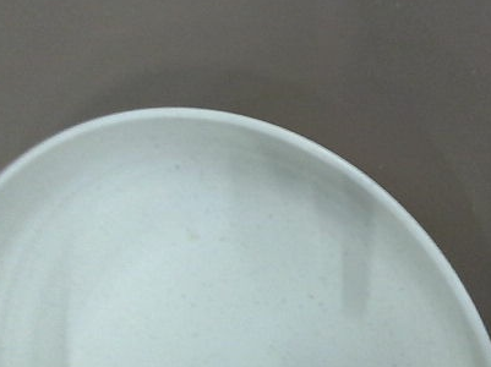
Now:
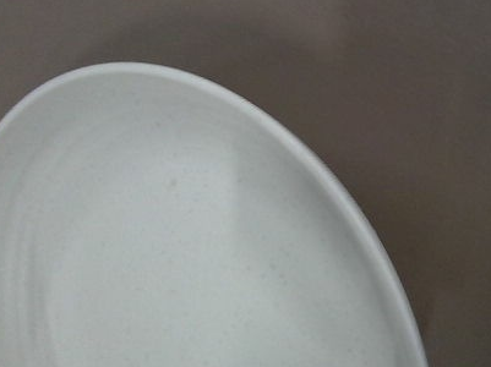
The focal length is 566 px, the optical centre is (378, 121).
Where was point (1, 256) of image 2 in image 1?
out of view
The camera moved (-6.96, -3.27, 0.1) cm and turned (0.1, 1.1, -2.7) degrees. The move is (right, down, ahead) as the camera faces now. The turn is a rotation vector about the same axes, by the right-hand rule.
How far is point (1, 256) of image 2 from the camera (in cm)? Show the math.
Same point in image 1: out of view, so can't triangulate
Estimated depth ≈ 22.0 cm
